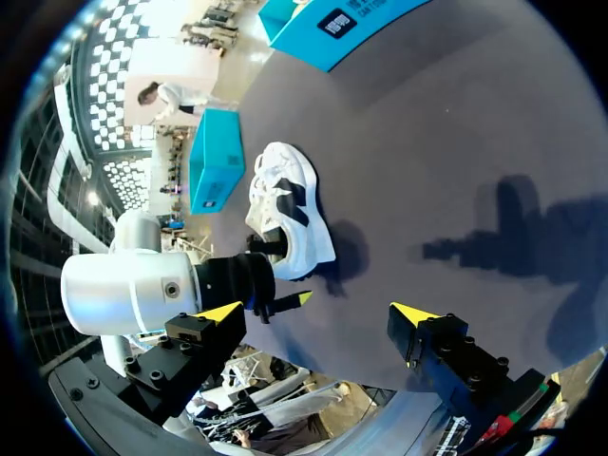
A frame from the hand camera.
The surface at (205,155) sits 52 cm from the camera.
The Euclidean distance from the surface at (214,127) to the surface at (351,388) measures 208 cm.
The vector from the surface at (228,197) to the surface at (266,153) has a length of 44 cm.
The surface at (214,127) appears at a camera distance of 57 cm.
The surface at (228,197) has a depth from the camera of 74 cm.
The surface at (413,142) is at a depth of 23 cm.
